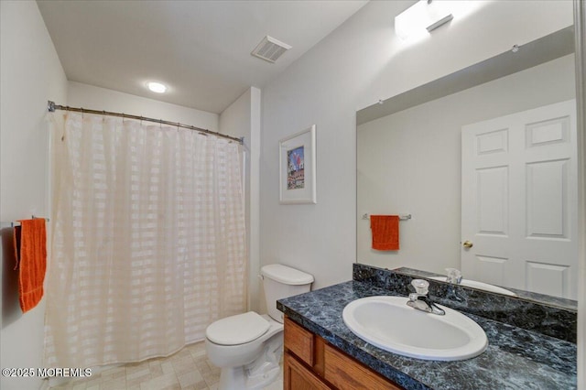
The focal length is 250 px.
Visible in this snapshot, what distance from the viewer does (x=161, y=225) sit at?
6.63 ft

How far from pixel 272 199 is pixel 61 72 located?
2.03 m

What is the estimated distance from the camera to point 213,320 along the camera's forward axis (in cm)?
224

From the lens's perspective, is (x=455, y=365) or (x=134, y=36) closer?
(x=455, y=365)

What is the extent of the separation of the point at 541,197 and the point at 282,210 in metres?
1.58

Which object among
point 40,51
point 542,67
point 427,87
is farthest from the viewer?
point 40,51

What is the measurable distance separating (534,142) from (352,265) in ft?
3.16

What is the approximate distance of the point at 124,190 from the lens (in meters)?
1.88

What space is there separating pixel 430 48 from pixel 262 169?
5.37 ft

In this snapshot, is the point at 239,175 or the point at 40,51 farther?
the point at 239,175

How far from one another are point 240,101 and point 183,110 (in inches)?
31.5

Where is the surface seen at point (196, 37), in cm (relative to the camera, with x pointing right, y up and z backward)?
(-67, 109, -171)

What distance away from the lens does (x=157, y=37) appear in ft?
5.61

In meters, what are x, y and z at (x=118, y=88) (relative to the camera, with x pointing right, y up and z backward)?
(-1.73, 1.06, -2.46)

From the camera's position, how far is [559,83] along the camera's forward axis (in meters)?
0.81

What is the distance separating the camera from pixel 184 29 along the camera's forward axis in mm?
1638

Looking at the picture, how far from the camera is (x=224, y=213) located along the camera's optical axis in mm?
2330

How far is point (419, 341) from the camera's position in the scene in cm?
95

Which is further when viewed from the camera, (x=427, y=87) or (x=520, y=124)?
(x=427, y=87)

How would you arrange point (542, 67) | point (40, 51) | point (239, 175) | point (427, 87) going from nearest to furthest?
point (542, 67) → point (427, 87) → point (40, 51) → point (239, 175)

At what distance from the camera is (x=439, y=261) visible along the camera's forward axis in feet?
3.60

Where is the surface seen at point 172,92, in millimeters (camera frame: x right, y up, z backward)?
(-1245, 1056, -2559)

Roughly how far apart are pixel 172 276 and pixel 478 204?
2135 millimetres
